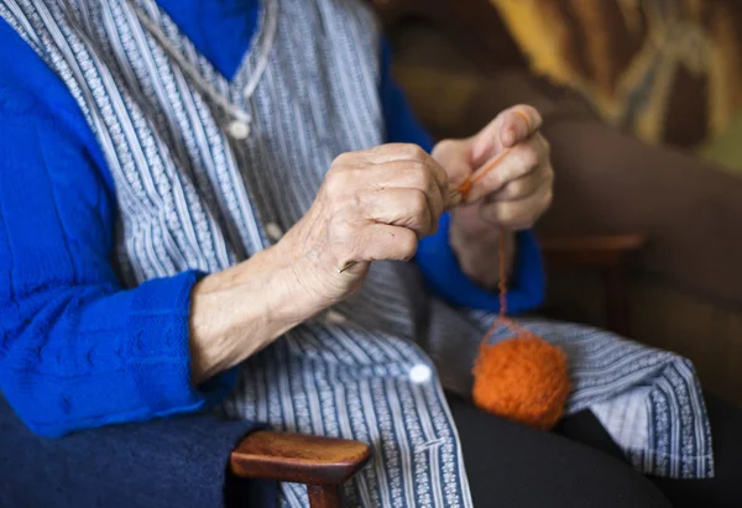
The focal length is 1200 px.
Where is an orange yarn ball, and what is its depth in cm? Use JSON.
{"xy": [522, 381], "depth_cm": 99.6}
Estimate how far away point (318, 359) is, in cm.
101.0
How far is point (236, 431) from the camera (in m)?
0.89
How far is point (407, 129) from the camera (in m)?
1.24
